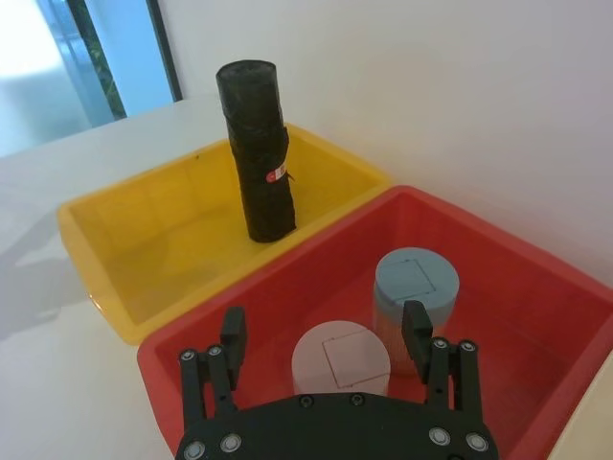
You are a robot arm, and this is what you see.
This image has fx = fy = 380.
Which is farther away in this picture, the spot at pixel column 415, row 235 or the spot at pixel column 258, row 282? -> That would be the spot at pixel column 415, row 235.
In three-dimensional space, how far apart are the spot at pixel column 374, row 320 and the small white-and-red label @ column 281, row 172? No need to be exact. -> They're about 15 cm apart.
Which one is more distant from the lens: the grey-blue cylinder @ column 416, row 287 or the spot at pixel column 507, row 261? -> The farther one is the spot at pixel column 507, row 261.
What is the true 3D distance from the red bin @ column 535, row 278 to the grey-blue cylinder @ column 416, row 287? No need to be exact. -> Approximately 10 cm.
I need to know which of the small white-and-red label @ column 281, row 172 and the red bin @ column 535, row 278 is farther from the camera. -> The small white-and-red label is the farther one.
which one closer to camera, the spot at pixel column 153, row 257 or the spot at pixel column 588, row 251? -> That would be the spot at pixel column 588, row 251.
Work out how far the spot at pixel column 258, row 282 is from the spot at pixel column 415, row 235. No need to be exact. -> My estimate is 15 cm.
